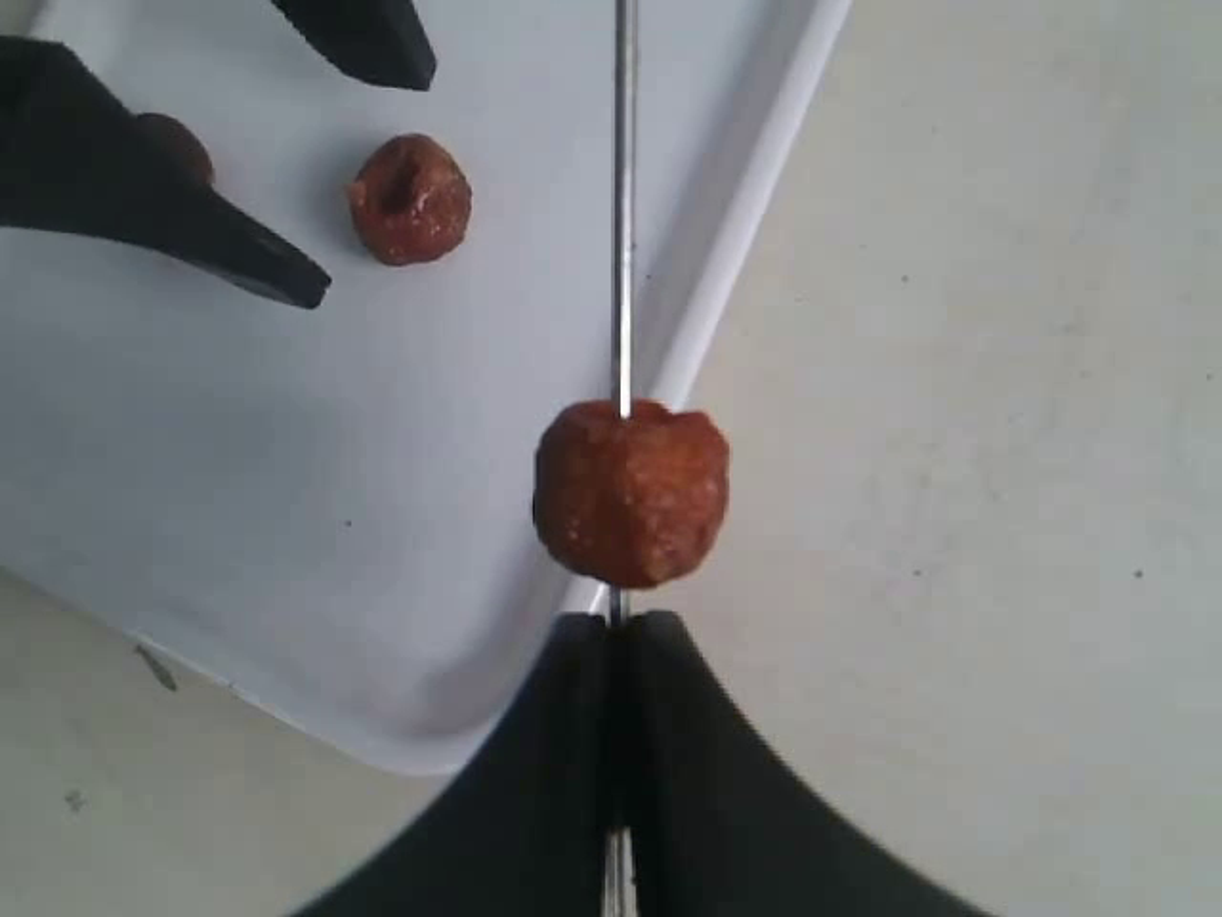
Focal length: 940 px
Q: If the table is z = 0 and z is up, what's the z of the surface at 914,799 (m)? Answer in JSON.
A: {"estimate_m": 0.000}
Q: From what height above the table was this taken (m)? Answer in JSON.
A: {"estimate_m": 0.183}
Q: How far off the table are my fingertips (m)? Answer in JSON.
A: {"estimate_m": 0.062}
